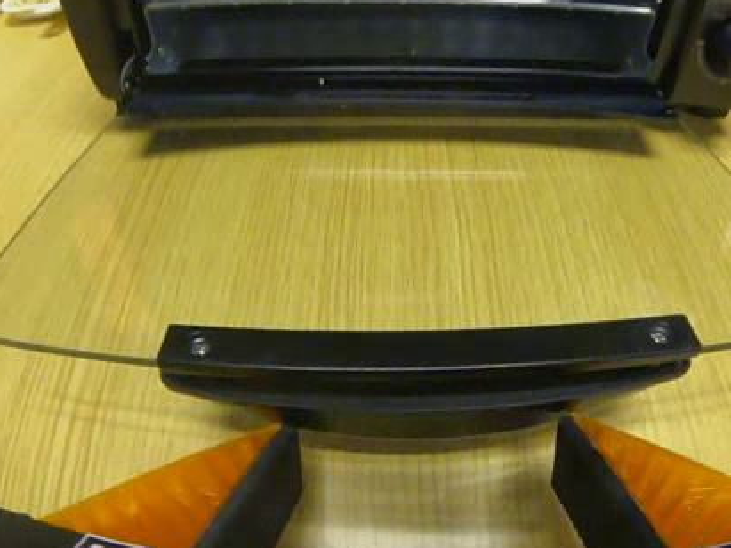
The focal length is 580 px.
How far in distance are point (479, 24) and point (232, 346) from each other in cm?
18.7

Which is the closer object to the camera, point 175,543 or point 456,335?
point 175,543

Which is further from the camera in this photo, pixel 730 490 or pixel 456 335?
pixel 456 335

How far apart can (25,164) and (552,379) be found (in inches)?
10.29

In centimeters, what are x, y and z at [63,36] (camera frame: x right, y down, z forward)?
(-22.5, -18.0, 33.3)

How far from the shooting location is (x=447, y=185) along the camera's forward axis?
0.226 metres

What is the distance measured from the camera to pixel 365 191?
0.741ft

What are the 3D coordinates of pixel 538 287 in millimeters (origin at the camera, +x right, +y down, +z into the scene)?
(60, 6, 192)

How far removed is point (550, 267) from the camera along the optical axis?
19.7cm

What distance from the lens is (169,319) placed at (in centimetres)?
19.1

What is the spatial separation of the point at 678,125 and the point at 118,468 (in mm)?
292

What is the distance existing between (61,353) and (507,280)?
16.3 cm

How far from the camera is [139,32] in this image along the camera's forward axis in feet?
0.734

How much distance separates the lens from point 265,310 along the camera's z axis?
193mm

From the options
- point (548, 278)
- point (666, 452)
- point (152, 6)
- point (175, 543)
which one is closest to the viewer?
point (175, 543)

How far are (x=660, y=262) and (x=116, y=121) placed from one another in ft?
0.871

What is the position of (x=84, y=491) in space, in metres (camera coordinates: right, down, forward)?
(-0.089, 0.080, 0.151)

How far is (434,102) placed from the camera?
22.9 cm

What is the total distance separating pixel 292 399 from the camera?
14.3 centimetres

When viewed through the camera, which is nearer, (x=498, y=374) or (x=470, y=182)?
(x=498, y=374)

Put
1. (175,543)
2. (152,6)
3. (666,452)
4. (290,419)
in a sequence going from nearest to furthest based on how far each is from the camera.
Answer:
(175,543)
(666,452)
(290,419)
(152,6)

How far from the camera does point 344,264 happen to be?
204 mm

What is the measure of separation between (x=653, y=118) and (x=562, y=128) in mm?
45
